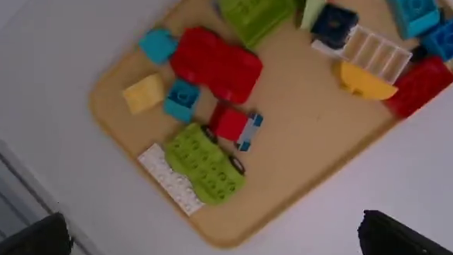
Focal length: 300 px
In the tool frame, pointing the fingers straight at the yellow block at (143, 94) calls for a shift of 83 mm to the left and 56 mm down.
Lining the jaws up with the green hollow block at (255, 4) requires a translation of 44 mm to the right and 41 mm up.
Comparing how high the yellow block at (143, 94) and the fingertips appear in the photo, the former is higher.
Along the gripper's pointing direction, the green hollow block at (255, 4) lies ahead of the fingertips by 271 mm.
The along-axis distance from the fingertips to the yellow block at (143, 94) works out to 259 mm.
